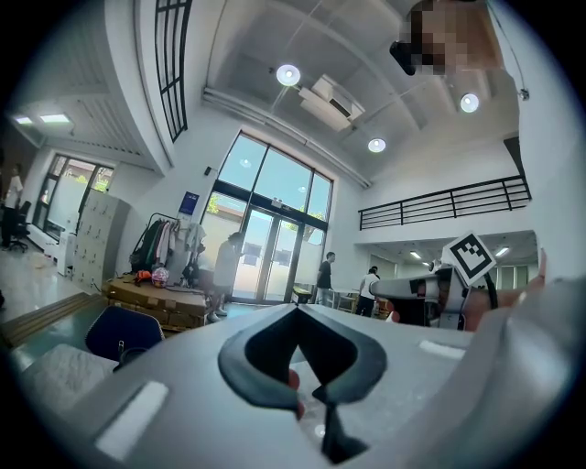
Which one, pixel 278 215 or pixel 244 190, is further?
pixel 278 215

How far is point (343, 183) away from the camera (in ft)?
14.946

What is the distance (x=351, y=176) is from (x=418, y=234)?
2.896 metres

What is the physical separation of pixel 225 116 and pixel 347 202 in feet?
14.853

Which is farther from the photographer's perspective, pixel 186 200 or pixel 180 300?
pixel 186 200

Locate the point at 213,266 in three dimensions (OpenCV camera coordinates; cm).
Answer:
(-173.3, 63.1, 269.3)

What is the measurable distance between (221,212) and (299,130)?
9.771ft

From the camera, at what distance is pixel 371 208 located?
4.376 meters

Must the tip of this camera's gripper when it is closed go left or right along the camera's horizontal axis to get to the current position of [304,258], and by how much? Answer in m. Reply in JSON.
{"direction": "right", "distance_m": 0.269}

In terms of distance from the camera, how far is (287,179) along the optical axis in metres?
3.850

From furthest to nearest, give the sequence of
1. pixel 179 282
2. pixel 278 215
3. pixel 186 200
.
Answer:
pixel 278 215 > pixel 186 200 > pixel 179 282

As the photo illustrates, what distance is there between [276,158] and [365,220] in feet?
11.700

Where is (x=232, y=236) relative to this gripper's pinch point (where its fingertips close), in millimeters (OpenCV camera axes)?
(-1108, -52, 2204)

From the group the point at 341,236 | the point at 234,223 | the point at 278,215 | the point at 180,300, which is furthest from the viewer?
the point at 341,236

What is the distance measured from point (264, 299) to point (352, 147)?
225.45 inches

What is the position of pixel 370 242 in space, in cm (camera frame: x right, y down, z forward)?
(242.4, 17.9, 412.2)

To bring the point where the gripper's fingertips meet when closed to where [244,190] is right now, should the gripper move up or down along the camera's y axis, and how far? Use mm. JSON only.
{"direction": "up", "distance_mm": 1171}

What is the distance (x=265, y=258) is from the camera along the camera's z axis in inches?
133.19

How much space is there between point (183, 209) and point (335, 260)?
4.065 metres

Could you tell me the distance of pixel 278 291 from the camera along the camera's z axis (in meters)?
3.477

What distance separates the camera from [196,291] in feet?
5.780

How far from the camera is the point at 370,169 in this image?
15.432 ft

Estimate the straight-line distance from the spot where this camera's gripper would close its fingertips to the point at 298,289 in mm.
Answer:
3834

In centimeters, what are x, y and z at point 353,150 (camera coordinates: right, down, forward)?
(220.5, -321.5, 445.6)

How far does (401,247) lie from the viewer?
4.270 m

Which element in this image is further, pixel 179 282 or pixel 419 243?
pixel 419 243

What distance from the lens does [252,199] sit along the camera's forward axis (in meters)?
3.266
